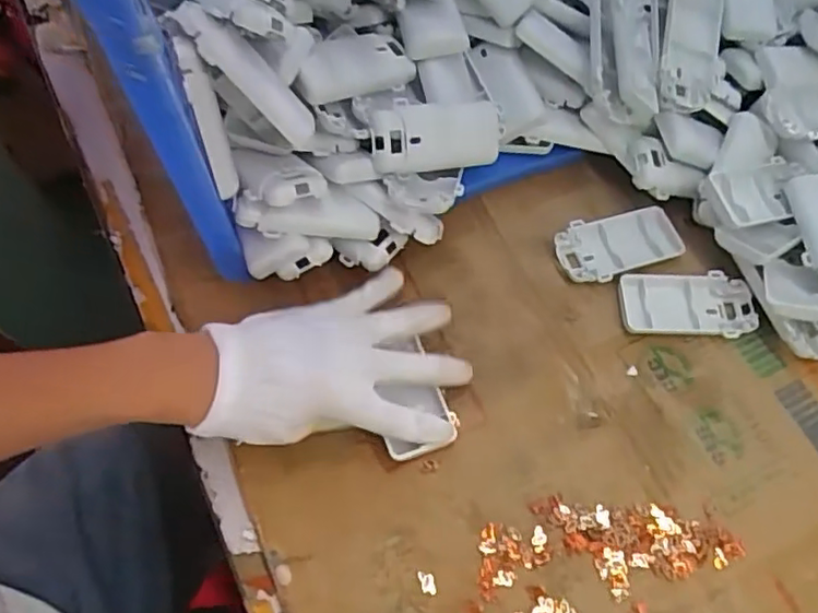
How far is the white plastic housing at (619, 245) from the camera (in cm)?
50.5
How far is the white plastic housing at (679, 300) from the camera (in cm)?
48.6
